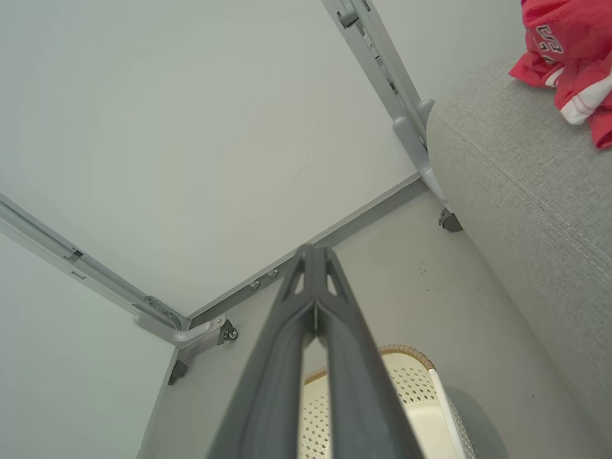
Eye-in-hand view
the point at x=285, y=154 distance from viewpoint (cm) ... 80.2
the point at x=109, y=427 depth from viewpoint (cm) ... 73.8
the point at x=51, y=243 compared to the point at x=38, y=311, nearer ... point at x=38, y=311
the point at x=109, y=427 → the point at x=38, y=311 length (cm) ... 33.3
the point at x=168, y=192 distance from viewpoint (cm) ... 84.8
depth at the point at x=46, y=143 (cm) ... 75.8
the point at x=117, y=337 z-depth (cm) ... 86.8
